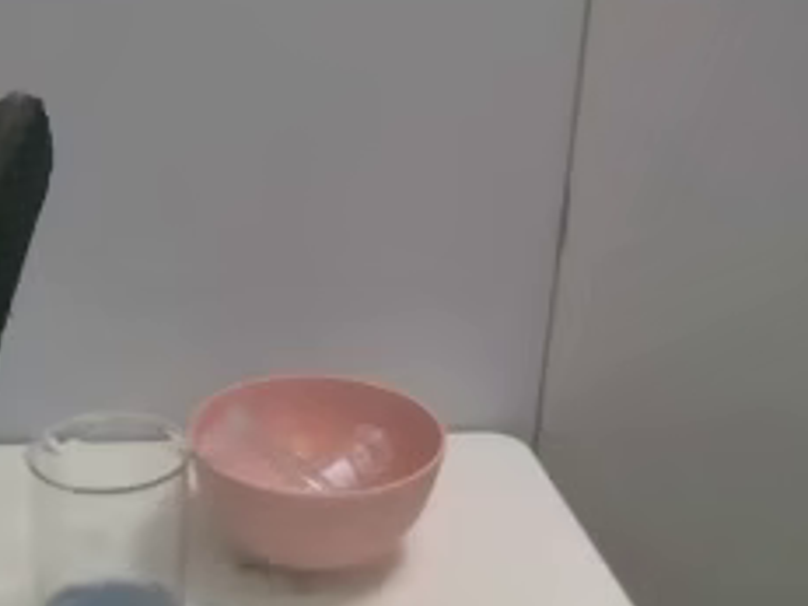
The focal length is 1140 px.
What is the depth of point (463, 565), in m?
0.66
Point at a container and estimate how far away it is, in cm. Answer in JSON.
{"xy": [106, 555], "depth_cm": 52.7}
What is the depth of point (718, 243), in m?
0.82
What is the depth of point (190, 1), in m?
0.71
